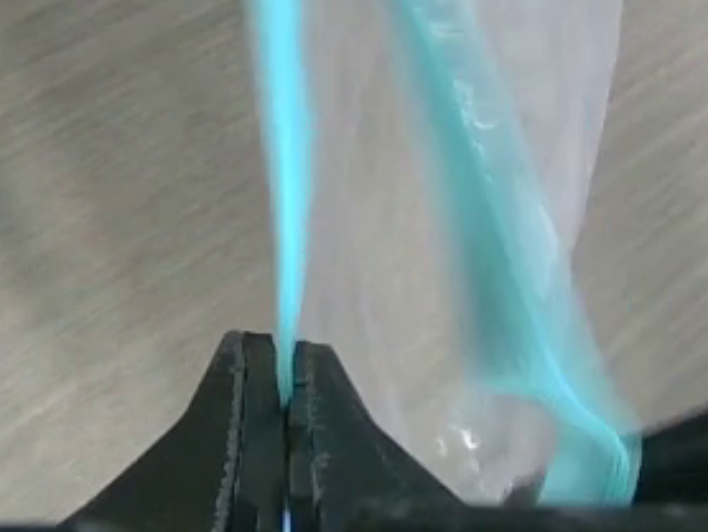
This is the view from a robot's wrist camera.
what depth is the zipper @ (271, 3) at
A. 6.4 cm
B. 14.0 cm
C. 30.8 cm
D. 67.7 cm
C
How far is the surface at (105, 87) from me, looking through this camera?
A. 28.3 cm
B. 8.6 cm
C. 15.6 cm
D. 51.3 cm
A
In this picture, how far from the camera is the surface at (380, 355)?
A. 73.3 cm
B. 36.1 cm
B
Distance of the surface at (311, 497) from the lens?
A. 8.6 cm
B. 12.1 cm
A
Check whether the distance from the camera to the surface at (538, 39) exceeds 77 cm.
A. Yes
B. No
B
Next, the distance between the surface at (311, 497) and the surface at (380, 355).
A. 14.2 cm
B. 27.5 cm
B
